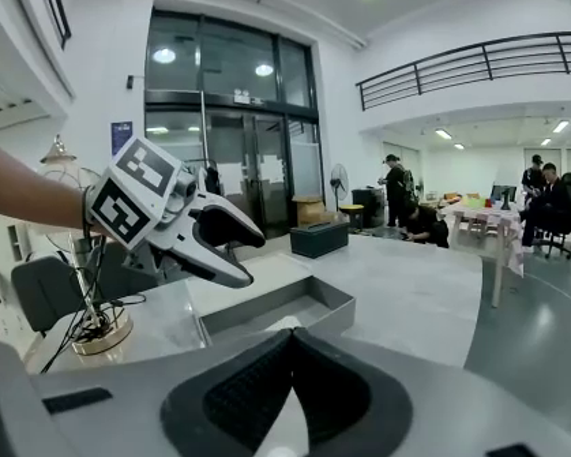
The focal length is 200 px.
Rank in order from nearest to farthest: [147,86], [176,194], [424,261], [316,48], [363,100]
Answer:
[176,194]
[424,261]
[147,86]
[316,48]
[363,100]

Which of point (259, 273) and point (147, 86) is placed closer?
point (259, 273)

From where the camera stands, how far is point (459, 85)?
8.452 feet

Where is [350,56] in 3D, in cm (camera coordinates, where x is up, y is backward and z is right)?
(432.4, -413.1, 158.9)

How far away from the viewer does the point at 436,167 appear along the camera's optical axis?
6053mm

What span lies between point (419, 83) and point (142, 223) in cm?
518.9

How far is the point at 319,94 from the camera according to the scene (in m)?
3.938

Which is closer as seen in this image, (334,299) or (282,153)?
(334,299)

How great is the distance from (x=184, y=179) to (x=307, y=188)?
417.8cm

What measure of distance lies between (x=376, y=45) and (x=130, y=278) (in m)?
6.243

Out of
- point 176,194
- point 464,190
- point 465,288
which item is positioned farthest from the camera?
point 464,190

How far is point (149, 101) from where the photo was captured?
244.8 centimetres

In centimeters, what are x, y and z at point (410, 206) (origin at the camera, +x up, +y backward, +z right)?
(28.0, -235.5, 159.4)

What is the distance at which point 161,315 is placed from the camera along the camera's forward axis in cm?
42.1

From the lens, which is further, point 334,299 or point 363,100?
point 363,100

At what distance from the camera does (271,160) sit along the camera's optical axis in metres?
3.716

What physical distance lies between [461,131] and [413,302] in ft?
22.294

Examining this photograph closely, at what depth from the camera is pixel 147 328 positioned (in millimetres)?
372

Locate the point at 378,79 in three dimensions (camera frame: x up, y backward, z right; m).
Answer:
(3.514, -3.953, 2.142)

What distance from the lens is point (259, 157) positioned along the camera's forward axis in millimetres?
3579

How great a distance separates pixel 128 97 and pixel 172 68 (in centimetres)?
99.6

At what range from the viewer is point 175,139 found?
281.9cm

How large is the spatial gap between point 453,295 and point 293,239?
20.72 inches
